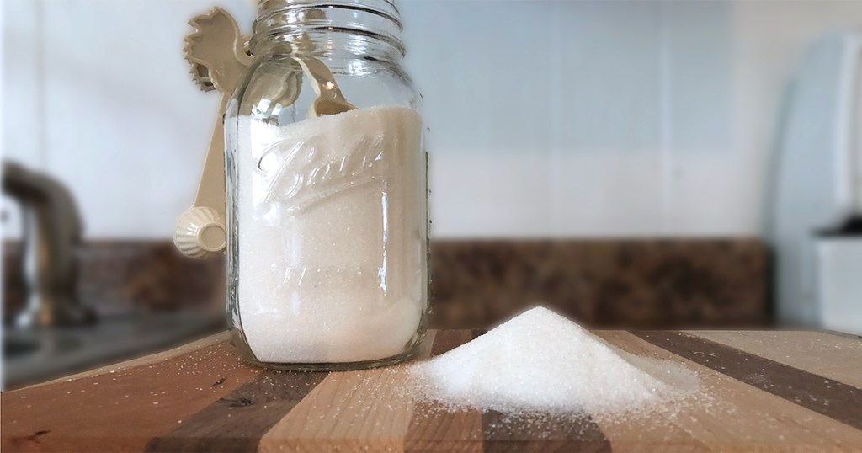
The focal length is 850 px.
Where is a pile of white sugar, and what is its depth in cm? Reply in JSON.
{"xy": [549, 373], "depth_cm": 35.1}
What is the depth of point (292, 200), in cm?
39.0
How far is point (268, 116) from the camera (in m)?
0.405
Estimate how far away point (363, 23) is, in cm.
42.6
